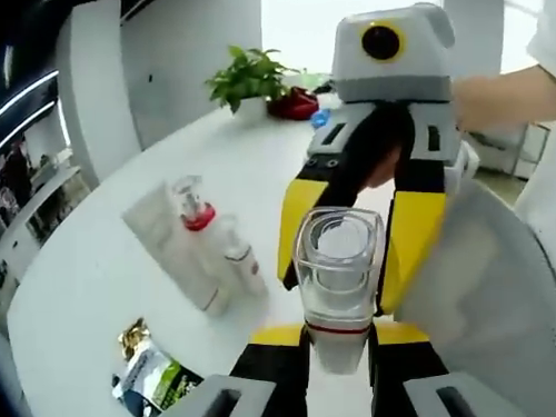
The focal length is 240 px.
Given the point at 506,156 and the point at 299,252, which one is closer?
the point at 299,252

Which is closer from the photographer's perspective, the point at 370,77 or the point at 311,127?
the point at 370,77

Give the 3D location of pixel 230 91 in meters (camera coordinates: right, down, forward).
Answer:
(-0.218, -0.479, 0.886)

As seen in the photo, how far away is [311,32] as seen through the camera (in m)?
1.793

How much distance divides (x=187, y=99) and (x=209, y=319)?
288.8 cm

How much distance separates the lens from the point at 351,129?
0.429ft

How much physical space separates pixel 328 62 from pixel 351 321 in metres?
2.394

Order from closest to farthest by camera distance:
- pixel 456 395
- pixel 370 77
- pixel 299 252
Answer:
pixel 456 395 < pixel 299 252 < pixel 370 77

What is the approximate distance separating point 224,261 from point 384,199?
1.067 ft

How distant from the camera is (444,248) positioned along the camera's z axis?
229mm

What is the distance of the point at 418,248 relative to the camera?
0.069 m

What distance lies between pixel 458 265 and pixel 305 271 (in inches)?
9.15

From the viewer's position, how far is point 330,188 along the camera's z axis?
10.6cm

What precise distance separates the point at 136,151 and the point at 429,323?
316.4 centimetres

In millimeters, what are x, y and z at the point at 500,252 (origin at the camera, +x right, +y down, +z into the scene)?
(207, 40, 145)

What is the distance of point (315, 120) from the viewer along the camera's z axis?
824mm

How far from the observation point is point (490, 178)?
1.618 m

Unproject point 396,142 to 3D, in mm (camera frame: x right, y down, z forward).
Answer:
(82, -48, 148)

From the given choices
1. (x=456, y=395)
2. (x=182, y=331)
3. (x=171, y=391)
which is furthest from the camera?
(x=182, y=331)

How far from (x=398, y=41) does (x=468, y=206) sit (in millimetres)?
200

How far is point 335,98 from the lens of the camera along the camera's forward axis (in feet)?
2.554

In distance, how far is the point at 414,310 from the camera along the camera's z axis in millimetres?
233

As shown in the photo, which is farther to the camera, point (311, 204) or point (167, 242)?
point (167, 242)
